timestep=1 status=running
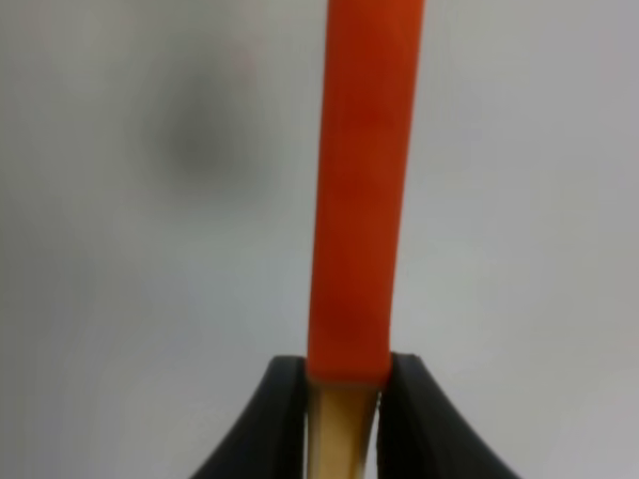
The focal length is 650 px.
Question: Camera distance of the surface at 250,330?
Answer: 0.294 m

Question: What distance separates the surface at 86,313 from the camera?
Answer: 0.285 m

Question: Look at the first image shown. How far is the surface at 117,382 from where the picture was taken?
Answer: 0.297 m

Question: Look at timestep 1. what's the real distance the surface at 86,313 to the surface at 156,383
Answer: 0.045 m

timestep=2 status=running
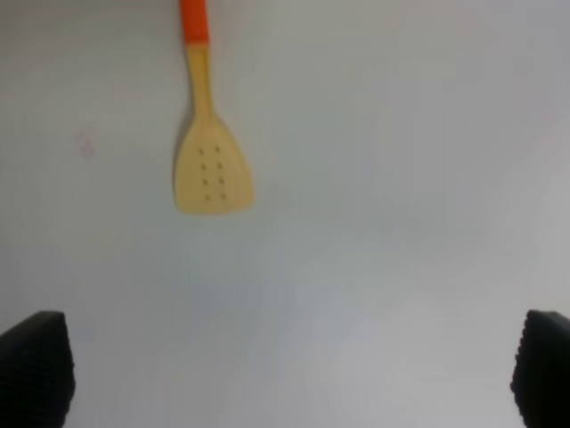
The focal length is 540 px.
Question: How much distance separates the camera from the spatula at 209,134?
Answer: 0.324 m

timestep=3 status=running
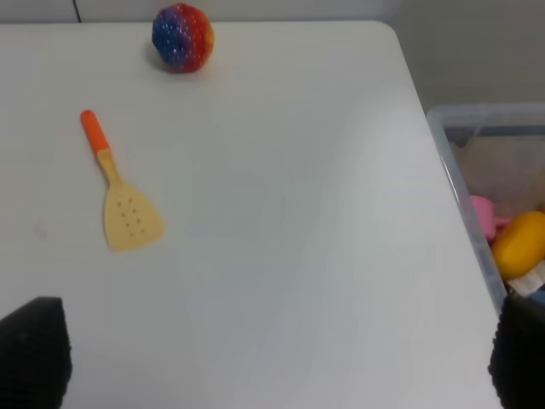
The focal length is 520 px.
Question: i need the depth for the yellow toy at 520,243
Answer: 0.666 m

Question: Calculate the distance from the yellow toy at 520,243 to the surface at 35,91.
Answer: 0.601 m

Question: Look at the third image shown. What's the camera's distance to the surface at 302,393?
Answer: 0.393 m

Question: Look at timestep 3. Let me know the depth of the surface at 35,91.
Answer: 0.556 m

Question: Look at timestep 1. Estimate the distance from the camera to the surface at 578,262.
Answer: 0.294 m

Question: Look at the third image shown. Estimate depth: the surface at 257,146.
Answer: 0.536 m

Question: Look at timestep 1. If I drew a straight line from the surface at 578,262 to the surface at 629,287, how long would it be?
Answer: 0.029 m

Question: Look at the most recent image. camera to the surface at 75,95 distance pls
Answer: 0.556 m

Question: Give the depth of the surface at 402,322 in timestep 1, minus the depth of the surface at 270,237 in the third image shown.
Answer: -0.175 m

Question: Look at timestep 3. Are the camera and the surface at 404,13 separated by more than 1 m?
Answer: nope

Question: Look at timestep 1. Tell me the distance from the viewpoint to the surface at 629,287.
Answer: 0.300 m

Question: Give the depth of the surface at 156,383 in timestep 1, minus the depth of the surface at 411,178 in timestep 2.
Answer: -0.046 m

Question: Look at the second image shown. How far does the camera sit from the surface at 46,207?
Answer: 0.326 m

